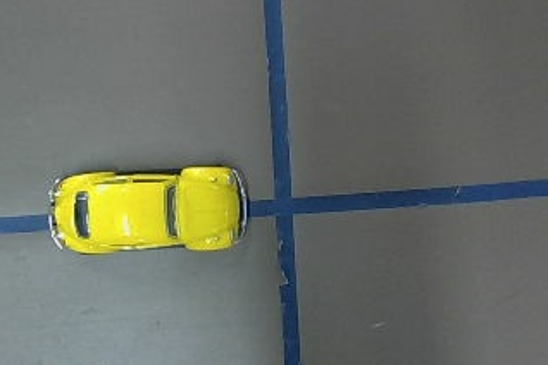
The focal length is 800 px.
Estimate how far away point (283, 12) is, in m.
0.46
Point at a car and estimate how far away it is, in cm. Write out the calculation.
Location: (190, 207)
Endpoints: (50, 212), (246, 207)
Size in the image = √((246 − 50)² + (212 − 207)²) = 196 px
Physical size ≈ 11.3 cm
Depth = focal length × physical size ÷ size in the image = 800 × 11.3 ÷ 196 = 46.1 cm
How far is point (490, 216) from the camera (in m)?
0.47
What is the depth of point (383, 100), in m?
0.46
